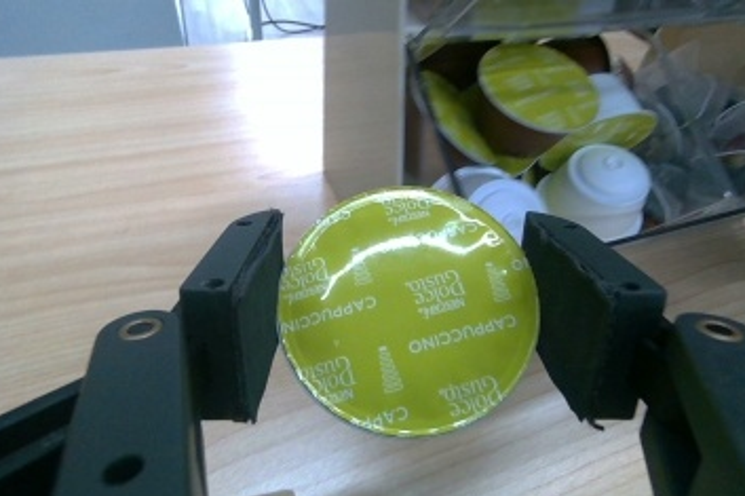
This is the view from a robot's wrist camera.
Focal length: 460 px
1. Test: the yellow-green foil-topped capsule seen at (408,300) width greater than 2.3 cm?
yep
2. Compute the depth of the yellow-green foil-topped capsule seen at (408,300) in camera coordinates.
~8.2 cm
